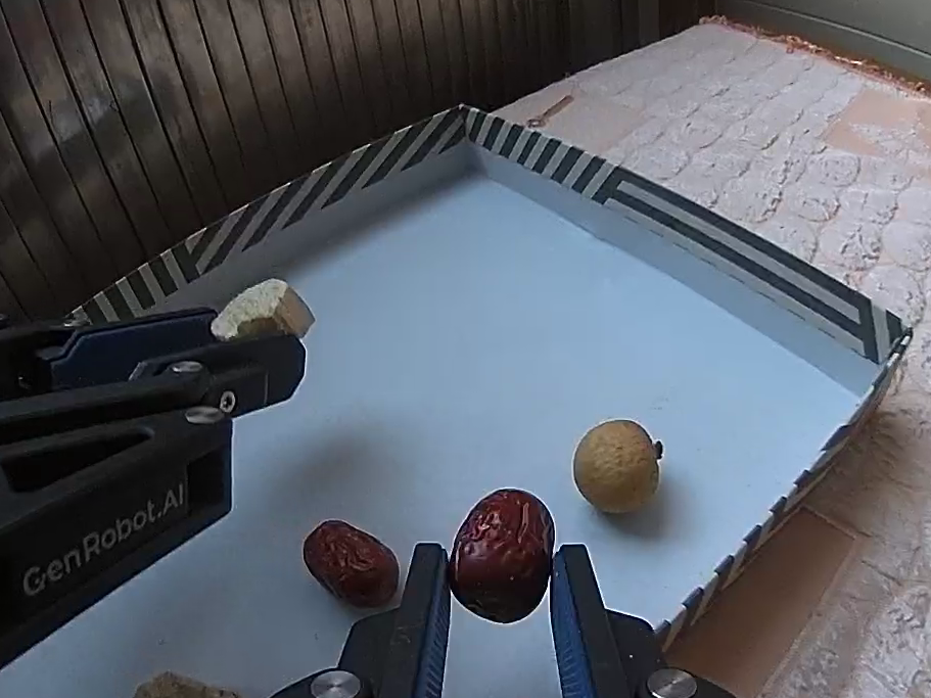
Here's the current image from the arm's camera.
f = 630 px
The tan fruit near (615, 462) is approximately 2.2 cm in width.
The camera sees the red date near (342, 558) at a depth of 15.5 cm.
